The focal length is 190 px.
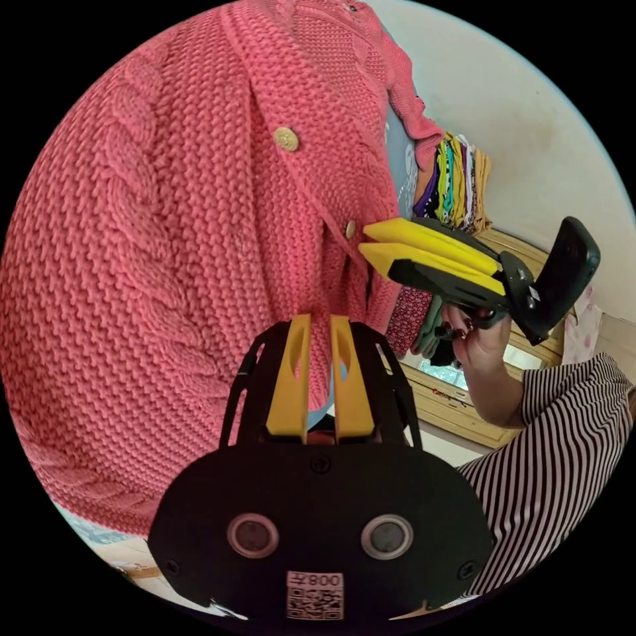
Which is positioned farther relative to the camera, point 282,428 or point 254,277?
point 254,277

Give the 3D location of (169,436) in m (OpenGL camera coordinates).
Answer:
(-0.108, -0.080, -0.091)

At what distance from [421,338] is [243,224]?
0.640 meters

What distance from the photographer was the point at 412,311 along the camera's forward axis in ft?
1.843

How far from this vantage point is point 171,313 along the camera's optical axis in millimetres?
80

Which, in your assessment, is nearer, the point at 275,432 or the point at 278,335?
the point at 275,432

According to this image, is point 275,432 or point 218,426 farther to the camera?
point 218,426

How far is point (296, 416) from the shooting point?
0.219 ft

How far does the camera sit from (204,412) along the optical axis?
0.374 ft

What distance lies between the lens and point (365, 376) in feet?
0.270

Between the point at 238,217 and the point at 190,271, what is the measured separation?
40 mm

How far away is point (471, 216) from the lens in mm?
415

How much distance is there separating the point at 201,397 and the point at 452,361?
76.7cm

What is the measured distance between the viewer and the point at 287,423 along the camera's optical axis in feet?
0.211

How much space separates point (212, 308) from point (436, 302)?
0.637 meters

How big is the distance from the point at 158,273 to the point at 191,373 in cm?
6.5

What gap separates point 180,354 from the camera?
0.091 m

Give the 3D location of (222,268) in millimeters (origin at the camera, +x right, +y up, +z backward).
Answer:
(-57, 32, -96)

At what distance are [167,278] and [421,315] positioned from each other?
25.02 inches

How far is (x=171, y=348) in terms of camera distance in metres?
0.085

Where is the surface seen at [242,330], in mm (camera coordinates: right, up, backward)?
(-55, -4, -123)
